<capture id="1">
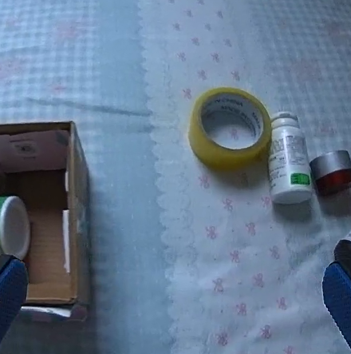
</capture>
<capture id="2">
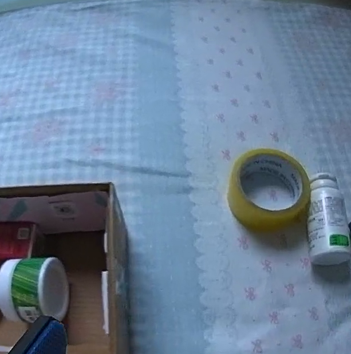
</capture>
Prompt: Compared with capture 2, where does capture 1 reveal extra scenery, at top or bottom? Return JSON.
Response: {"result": "bottom"}

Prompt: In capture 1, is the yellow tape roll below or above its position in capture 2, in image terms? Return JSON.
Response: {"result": "above"}

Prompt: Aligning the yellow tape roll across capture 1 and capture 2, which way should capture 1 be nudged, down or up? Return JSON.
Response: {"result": "down"}

